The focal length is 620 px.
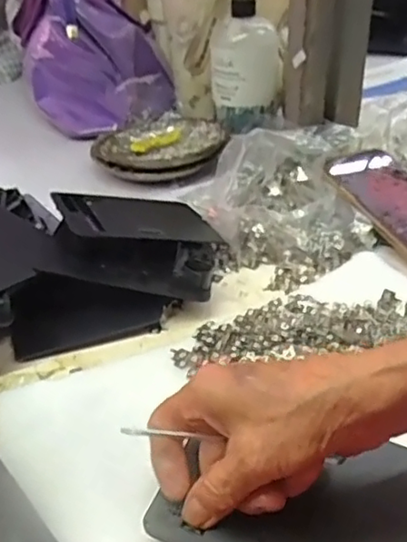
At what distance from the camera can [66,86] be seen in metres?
0.758

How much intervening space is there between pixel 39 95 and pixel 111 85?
113 millimetres

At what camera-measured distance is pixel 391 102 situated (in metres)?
0.777

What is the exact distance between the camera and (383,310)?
44.7 centimetres

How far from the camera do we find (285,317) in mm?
452

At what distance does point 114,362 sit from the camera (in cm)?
43.2

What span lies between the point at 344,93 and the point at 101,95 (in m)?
0.285

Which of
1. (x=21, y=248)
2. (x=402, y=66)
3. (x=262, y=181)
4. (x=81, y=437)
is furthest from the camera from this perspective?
(x=402, y=66)

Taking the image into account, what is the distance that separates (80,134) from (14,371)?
0.400 meters

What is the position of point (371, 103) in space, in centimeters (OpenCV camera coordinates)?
(20.4, -20.3, 78.2)

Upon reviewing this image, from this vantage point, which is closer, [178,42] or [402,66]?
[178,42]

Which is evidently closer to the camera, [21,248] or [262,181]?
[21,248]

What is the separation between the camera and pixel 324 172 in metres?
0.573

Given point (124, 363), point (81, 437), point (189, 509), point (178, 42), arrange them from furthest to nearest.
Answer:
point (178, 42) → point (124, 363) → point (81, 437) → point (189, 509)

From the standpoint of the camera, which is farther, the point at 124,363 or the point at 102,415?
the point at 124,363

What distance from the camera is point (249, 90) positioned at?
2.234 ft

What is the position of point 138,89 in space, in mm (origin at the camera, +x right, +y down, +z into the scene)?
(-74, -206, 717)

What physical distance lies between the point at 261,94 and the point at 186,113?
0.113 meters

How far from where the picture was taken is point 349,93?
2.094 ft

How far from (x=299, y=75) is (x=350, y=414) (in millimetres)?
430

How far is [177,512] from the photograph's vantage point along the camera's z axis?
0.309 metres

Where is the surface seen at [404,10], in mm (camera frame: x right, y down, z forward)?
(312, -404, 1005)

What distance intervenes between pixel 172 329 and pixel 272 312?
0.248 ft
